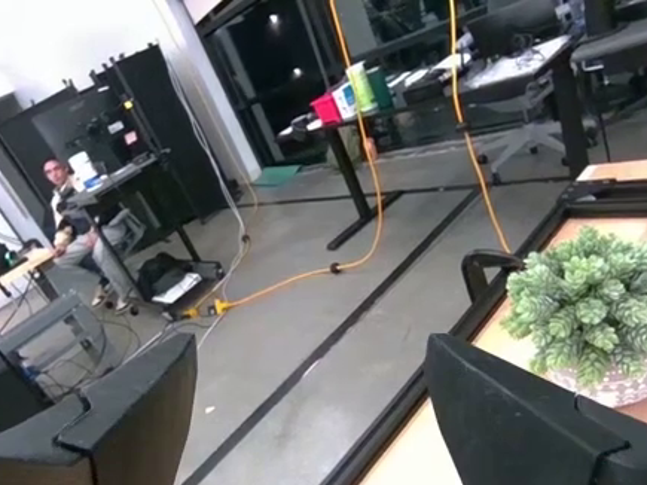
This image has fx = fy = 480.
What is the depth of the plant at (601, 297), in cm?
41.2
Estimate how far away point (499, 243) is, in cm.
260.5
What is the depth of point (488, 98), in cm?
205.2
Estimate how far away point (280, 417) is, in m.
2.104
